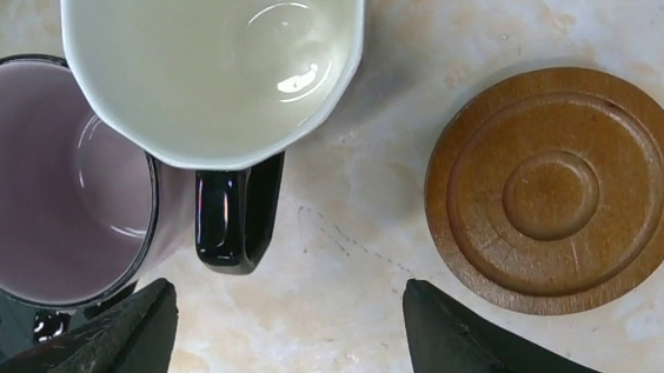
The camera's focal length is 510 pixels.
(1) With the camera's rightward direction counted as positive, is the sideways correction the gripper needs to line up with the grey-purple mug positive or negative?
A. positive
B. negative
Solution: B. negative
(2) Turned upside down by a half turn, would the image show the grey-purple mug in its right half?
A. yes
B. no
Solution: A. yes
